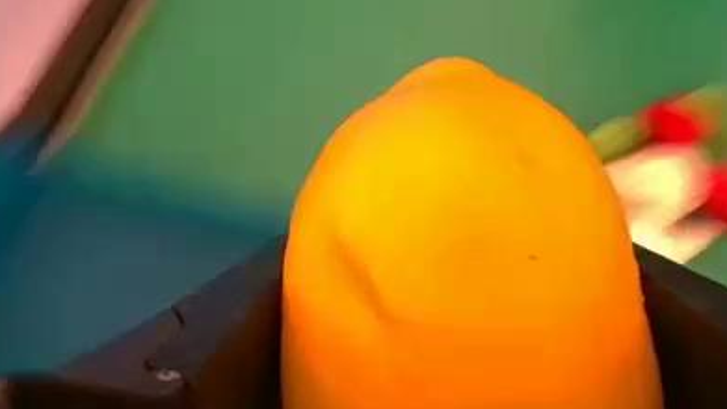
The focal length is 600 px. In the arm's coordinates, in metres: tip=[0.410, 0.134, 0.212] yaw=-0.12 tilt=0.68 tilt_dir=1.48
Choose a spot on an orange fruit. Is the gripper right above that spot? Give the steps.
Orange fruit: pixel (471, 369)
Where the gripper would land: (454, 263)
Offset right in the image: about -0.001 m
Offset up in the image: about -0.018 m
Image right, in the arm's axes = (cos(yaw), sin(yaw)) = (cos(-0.12), sin(-0.12)) = (0.993, -0.120)
Image up, in the arm's axes = (-sin(yaw), cos(yaw)) = (0.120, 0.993)
Move = offset right * image right + offset up * image up = -0.001 * (0.993, -0.120) + (-0.018) * (0.120, 0.993) = (-0.003, -0.018) m
Goal = tip + move = (0.410, 0.134) + (-0.003, -0.018) = (0.407, 0.116) m
Distance to move = sqrt((-0.003)^2 + (-0.018)^2) = 0.018 m
Lined up (within 0.02 m)? 0.018 < 0.02, so yes
